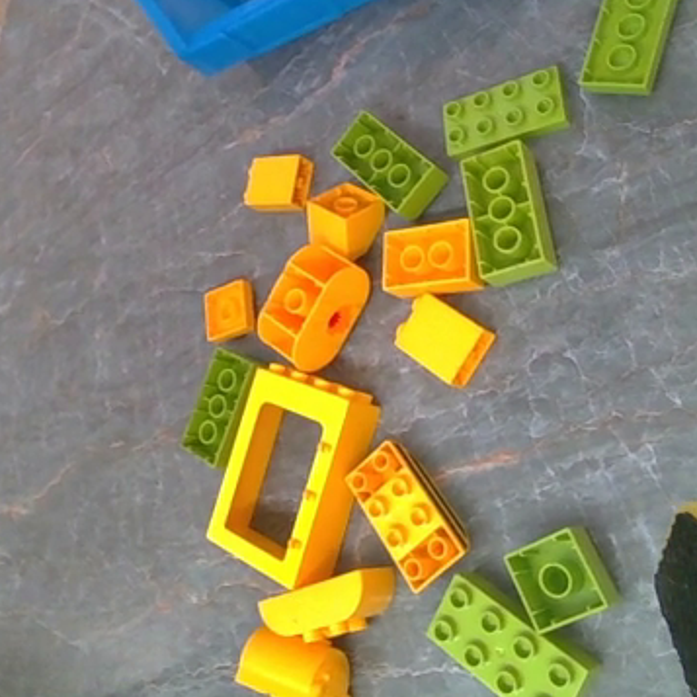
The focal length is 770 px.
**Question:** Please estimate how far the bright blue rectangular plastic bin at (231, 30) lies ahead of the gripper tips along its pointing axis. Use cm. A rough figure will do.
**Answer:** 43 cm or so.

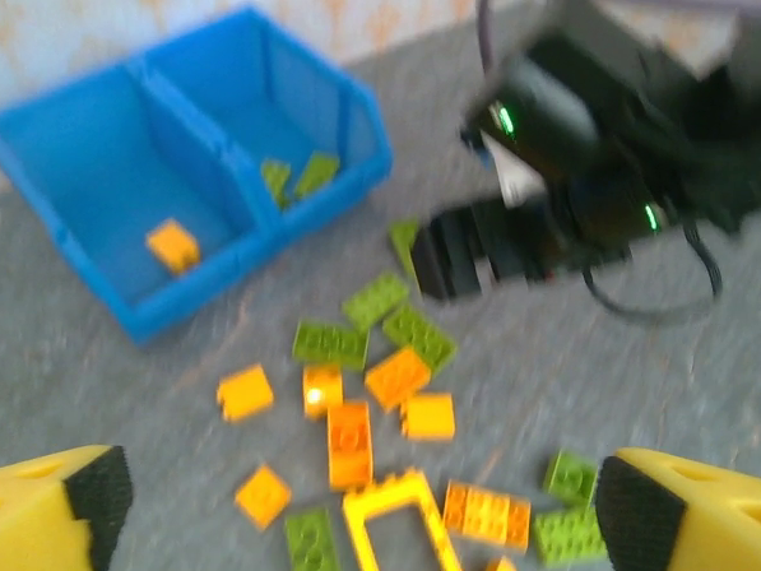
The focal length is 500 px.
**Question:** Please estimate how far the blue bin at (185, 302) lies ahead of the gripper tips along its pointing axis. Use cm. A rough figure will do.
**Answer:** 32 cm or so.

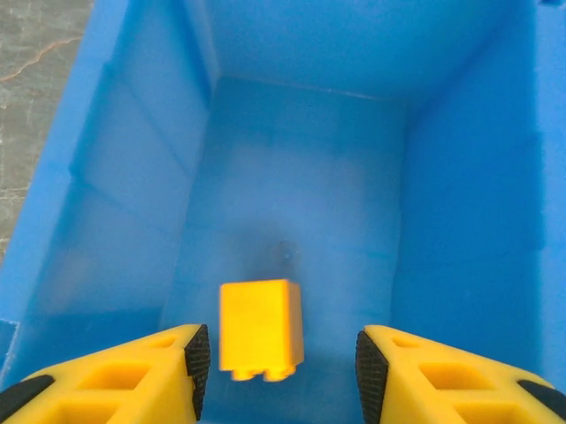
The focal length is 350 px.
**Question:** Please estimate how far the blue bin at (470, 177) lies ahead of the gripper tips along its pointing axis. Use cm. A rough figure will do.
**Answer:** 7 cm or so.

